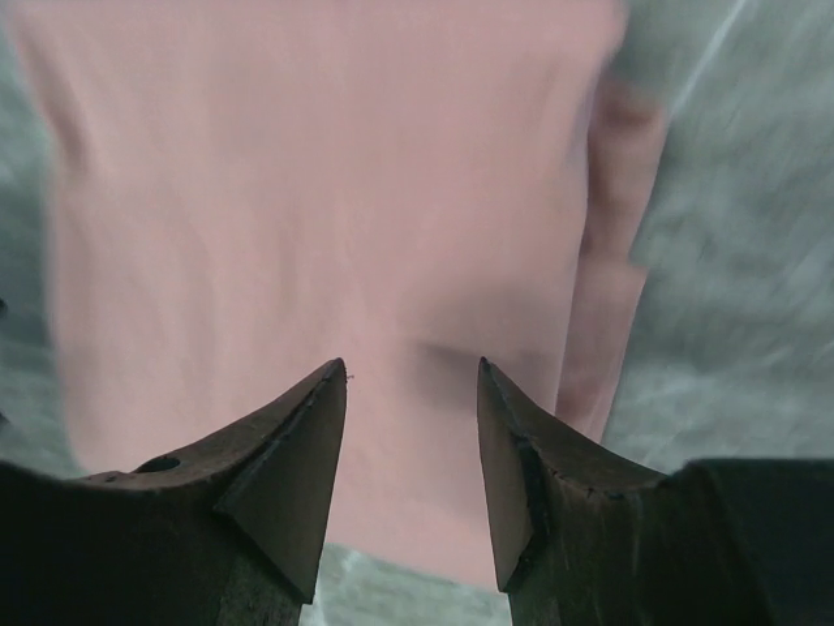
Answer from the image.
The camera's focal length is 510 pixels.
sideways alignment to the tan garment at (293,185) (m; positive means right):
-0.041
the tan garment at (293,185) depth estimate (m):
0.175
